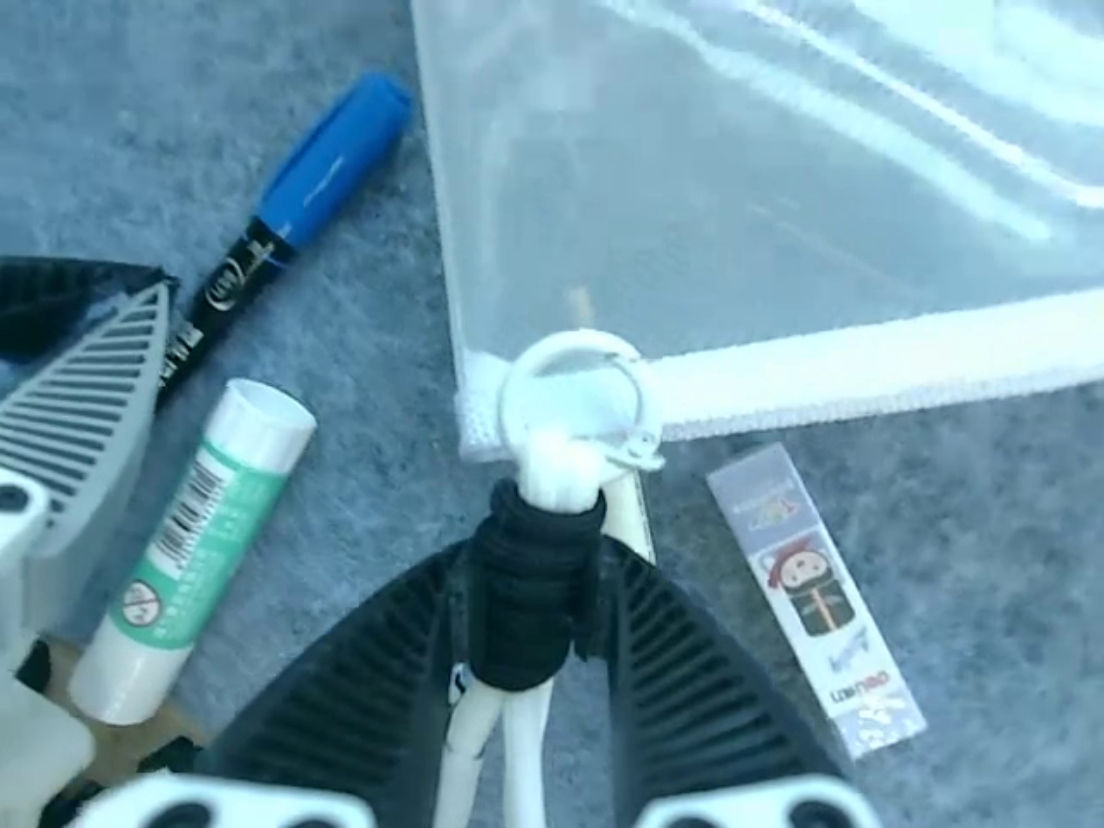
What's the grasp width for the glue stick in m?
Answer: 0.019
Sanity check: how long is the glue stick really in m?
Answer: 0.083
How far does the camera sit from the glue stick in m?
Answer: 0.166
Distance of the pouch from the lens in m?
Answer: 0.161
